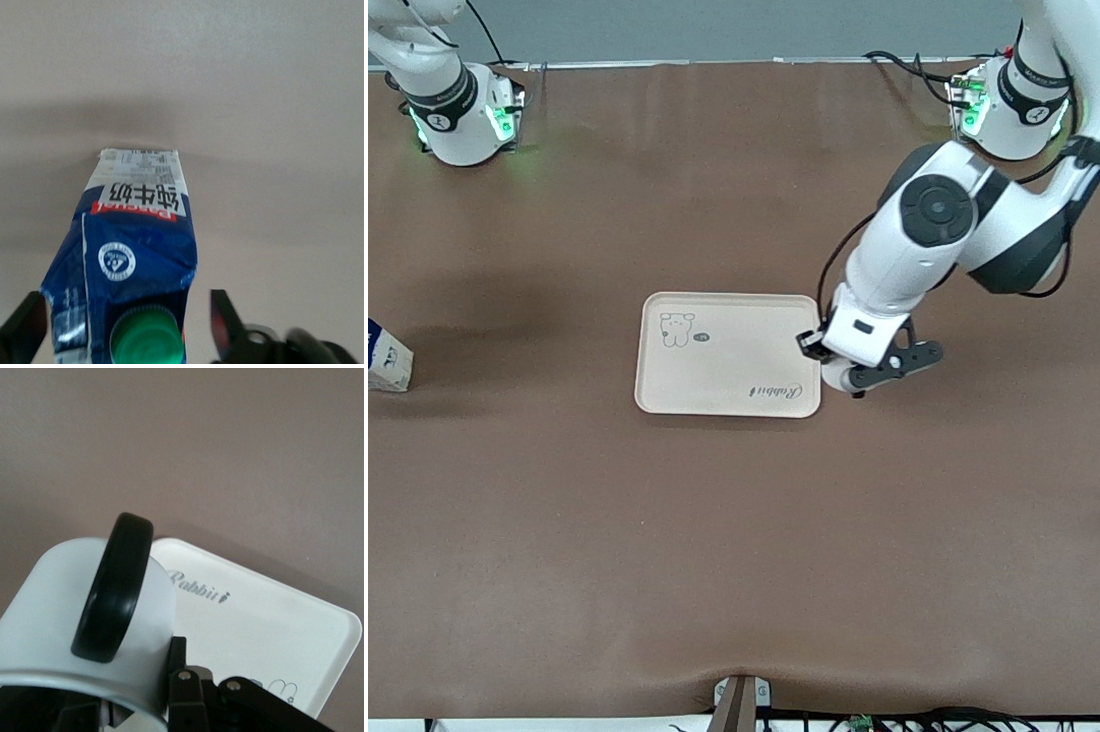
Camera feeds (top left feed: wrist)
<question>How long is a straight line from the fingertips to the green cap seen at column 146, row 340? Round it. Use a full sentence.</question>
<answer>From the fingertips, the distance to the green cap seen at column 146, row 340 comes to 4cm.</answer>
